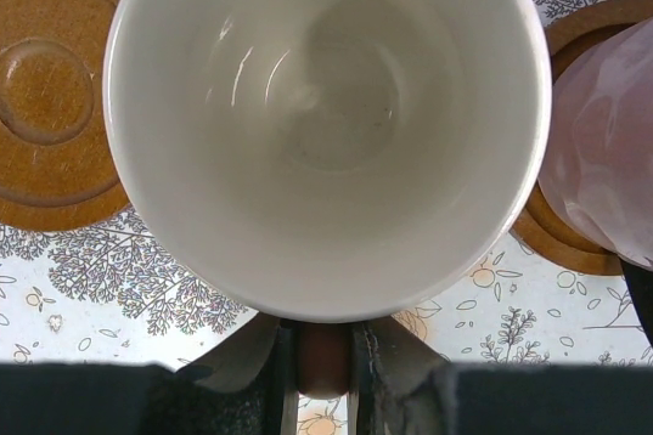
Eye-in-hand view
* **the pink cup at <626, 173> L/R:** right
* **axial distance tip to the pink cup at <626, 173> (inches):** 0.4
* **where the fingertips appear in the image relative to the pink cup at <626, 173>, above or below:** below
